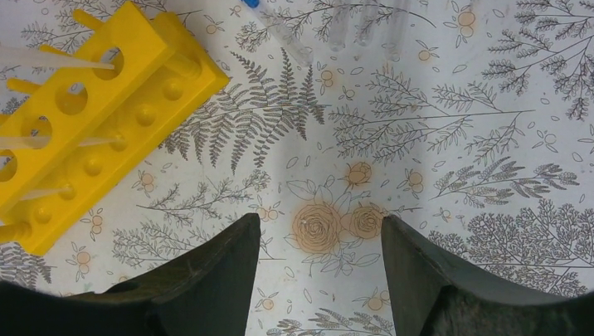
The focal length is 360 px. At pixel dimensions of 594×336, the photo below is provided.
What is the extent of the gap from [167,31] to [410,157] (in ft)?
0.722

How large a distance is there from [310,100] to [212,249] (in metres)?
0.209

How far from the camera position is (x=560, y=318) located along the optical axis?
0.040 m

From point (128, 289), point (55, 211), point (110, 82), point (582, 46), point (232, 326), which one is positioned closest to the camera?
point (128, 289)

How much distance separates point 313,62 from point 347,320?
214 millimetres

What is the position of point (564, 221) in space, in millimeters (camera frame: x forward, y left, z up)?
(259, -207, -41)

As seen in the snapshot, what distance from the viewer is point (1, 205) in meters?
0.239

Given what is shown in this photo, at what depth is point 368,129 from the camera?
287 mm

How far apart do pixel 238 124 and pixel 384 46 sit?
5.33 inches

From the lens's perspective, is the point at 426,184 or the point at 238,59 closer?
the point at 426,184

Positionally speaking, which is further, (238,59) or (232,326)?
(238,59)

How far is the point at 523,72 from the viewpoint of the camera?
0.266m

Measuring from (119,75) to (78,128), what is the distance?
4.2cm

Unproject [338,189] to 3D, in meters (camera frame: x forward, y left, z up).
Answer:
(0.291, -0.034, -0.018)

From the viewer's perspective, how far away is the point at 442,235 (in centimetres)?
27.6

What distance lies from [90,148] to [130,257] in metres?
0.100

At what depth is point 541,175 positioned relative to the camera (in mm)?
263

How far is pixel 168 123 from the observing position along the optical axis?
304 millimetres

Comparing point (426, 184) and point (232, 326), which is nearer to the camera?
point (232, 326)

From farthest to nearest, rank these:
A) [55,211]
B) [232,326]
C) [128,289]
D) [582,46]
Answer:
[55,211] > [582,46] > [232,326] > [128,289]

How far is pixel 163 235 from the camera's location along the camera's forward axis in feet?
1.044

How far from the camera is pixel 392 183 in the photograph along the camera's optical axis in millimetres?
283

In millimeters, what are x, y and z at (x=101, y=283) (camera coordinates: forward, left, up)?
(329, 175, -104)
